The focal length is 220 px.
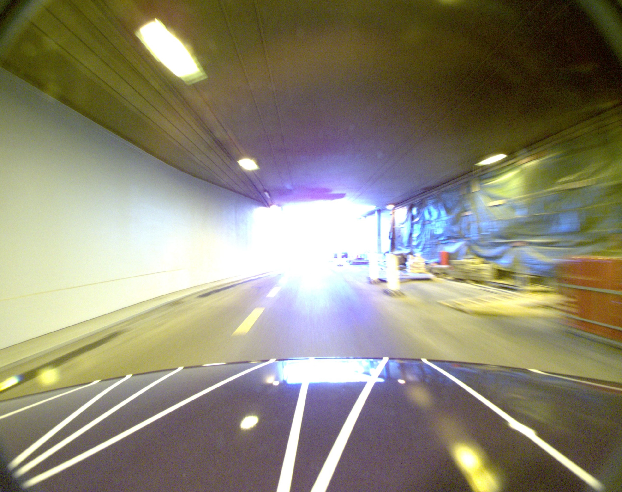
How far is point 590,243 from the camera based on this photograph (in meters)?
5.40

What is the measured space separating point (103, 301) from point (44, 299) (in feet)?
3.64

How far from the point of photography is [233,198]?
1115cm

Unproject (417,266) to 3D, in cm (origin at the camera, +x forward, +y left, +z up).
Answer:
(1075, -521, -86)

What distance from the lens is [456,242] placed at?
10.1 meters

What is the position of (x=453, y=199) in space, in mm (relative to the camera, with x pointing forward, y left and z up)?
(10329, -6695, 2290)

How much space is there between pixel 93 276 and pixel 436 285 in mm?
10394

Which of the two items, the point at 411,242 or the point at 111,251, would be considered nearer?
the point at 111,251

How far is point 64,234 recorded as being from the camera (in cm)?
426

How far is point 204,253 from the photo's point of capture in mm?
9162

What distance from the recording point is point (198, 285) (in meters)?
8.75

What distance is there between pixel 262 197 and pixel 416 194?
860cm

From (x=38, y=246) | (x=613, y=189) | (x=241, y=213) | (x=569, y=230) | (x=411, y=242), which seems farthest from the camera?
(x=411, y=242)

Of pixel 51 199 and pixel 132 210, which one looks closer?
pixel 51 199

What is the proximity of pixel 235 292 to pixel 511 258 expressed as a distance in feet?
32.5

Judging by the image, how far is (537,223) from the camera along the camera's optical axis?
6.64m

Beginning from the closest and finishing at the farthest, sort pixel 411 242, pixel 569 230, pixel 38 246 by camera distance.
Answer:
pixel 38 246 < pixel 569 230 < pixel 411 242

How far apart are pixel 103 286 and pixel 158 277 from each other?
5.84 feet

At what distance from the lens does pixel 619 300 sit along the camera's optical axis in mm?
2892

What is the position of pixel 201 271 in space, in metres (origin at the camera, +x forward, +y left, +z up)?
(8.96, 4.55, -0.95)

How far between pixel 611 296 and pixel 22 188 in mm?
9021

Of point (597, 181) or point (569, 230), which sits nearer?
point (597, 181)

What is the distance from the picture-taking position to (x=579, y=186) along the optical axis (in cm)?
564
